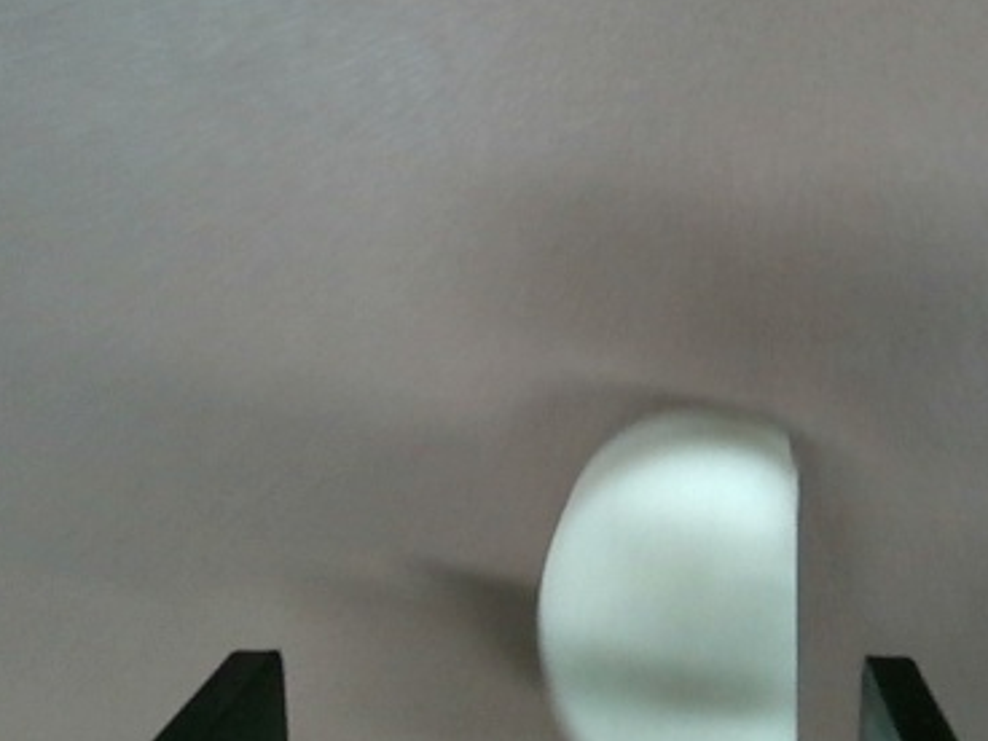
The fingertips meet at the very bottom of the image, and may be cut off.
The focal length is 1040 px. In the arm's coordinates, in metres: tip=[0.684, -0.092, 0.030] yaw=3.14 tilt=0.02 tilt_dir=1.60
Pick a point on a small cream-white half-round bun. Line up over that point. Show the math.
Small cream-white half-round bun: at (675, 618)
Spot straight below the gripper: (573, 705)
Gap right in the image ≈ 0.017 m
Gap up in the image ≈ 0.014 m
Image right, in the arm's axes = (cos(yaw), sin(yaw)) = (cos(3.14), sin(3.14)) = (-1.000, 0.002)
Image up, in the arm's axes = (-sin(yaw), cos(yaw)) = (-0.002, -1.000)
Move = gap right · image right + gap up · image up = 0.017 · (-1.000, 0.002) + 0.014 · (-0.002, -1.000) = (-0.017, -0.014) m
Target = tip + move = (0.684, -0.092) + (-0.017, -0.014) = (0.667, -0.106) m
Length of the move = √((-0.017)² + (-0.014)²) = 0.022 m
Already lined up (within 0.02 m)? 0.022 ≥ 0.02, so no
